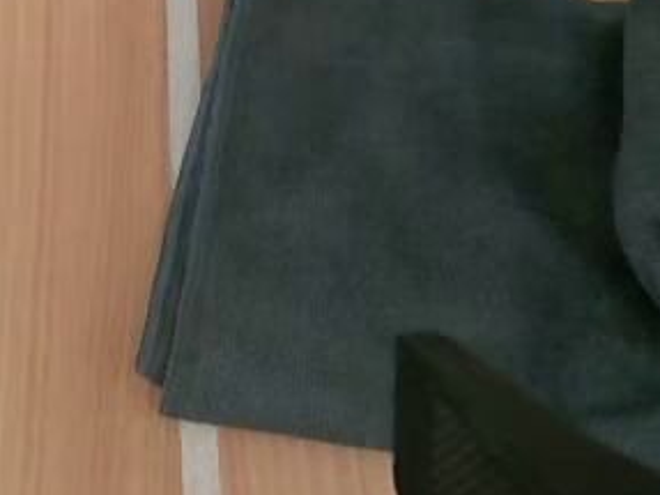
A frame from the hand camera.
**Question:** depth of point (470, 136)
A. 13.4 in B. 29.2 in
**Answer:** A

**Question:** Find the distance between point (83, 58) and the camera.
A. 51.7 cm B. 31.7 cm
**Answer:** B

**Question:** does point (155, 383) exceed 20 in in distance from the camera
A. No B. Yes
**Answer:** A

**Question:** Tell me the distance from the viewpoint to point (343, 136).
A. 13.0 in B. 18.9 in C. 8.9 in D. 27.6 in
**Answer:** A

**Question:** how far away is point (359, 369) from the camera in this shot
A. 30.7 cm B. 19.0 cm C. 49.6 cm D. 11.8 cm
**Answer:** A

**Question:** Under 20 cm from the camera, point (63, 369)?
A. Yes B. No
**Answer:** B

